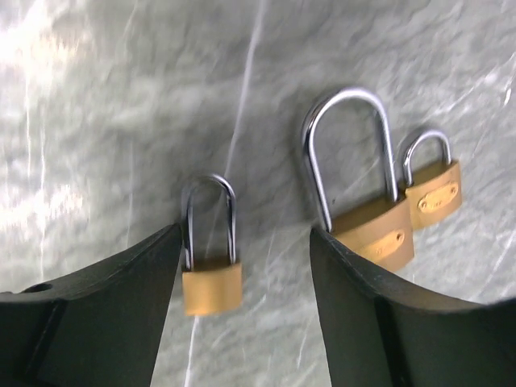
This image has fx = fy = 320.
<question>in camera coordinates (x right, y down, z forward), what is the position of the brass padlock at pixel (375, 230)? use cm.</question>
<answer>(6.4, 1.9, 17.0)</answer>
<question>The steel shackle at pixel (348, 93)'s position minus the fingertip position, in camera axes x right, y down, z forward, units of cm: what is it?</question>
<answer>(4.8, -6.5, -0.4)</answer>
